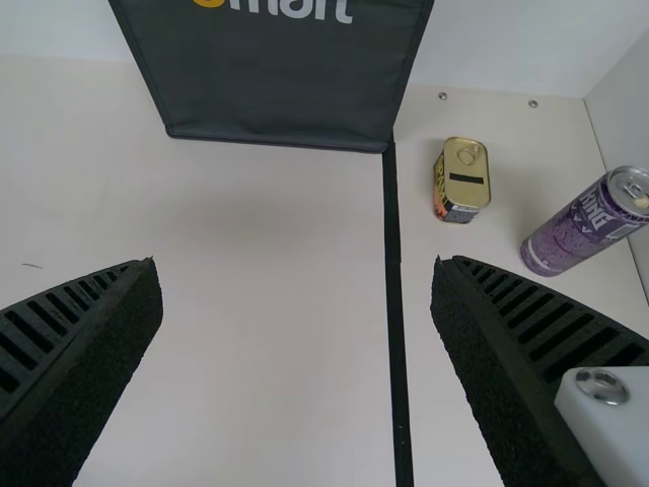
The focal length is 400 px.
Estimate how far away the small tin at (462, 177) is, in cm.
51.4
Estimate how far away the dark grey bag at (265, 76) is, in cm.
44.1
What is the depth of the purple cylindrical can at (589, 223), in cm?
39.3
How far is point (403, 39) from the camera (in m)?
0.392
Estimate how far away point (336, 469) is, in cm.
37.9
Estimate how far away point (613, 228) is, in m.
0.369
